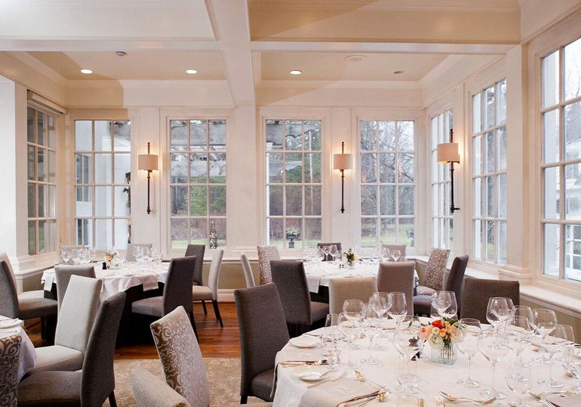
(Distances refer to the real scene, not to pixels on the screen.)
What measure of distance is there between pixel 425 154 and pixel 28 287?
5.69 meters

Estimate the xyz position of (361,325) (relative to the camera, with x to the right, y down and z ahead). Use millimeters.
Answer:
(336, 578, 2098)

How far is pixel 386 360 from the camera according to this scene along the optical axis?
80.7 inches

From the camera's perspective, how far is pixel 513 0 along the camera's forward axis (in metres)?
4.03

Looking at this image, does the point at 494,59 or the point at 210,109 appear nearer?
the point at 494,59

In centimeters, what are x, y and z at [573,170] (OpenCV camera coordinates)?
(222, -25, 347)

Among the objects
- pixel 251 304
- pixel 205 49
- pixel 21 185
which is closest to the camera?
pixel 251 304

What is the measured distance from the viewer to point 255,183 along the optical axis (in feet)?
21.8

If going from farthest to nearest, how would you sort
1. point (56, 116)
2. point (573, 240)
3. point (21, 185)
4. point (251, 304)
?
point (56, 116), point (21, 185), point (573, 240), point (251, 304)

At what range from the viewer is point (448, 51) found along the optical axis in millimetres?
4312

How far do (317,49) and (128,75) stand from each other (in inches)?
133

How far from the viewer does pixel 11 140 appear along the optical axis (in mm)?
5254

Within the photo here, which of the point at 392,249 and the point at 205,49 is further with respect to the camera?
the point at 392,249

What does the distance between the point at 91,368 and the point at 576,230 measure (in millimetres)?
3507

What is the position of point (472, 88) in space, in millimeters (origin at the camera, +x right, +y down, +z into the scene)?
(2158, -1364, 5230)

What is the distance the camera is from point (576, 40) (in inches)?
137

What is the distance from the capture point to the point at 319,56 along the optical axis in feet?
17.8

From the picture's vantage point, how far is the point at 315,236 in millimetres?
6801

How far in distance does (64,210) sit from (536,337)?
6498 millimetres

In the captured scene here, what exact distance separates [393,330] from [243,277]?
4253 mm

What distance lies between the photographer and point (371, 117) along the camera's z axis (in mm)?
6777

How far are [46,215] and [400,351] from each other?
5917 millimetres

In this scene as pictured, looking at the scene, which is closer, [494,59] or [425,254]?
[494,59]
